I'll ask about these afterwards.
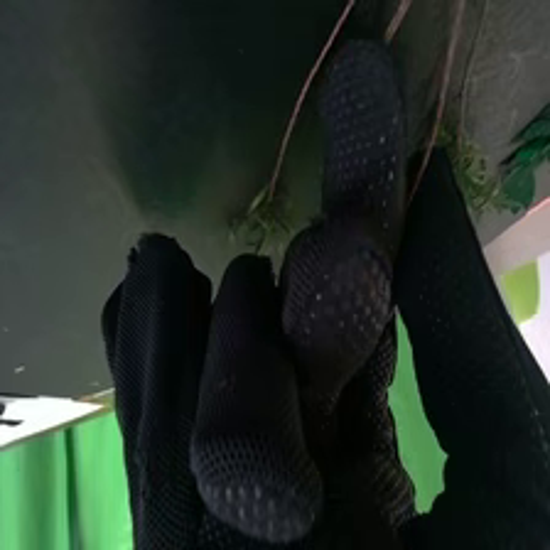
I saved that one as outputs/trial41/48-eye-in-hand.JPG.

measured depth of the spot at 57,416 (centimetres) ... 30.2
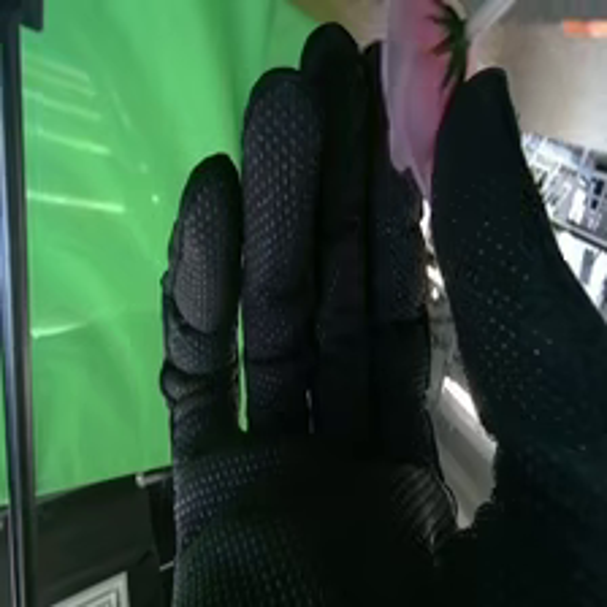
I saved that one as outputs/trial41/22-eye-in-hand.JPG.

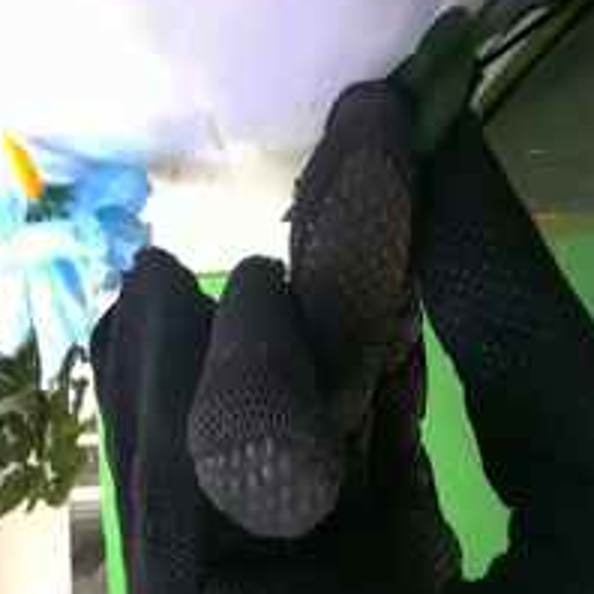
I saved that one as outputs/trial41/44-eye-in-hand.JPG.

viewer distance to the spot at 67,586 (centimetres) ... 320.5
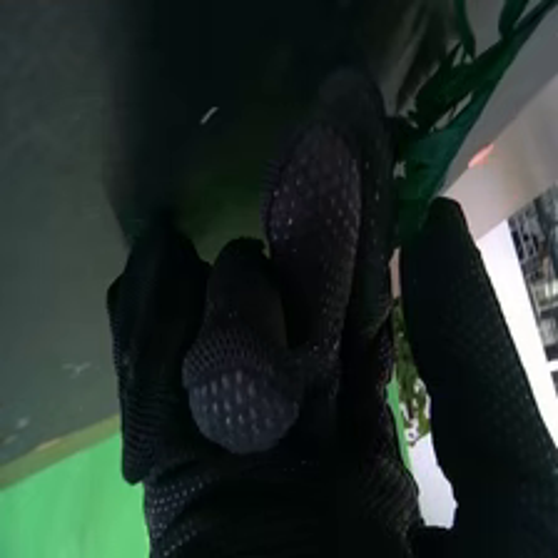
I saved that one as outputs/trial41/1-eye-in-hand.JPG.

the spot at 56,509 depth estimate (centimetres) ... 101.6
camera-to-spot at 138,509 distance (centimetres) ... 107.8
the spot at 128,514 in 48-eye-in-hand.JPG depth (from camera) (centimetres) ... 110.4
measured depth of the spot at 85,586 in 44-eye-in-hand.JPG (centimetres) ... 339.8
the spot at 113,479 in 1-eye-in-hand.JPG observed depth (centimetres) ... 107.1
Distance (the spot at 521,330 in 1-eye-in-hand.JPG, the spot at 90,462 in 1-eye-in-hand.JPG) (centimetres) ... 280.4
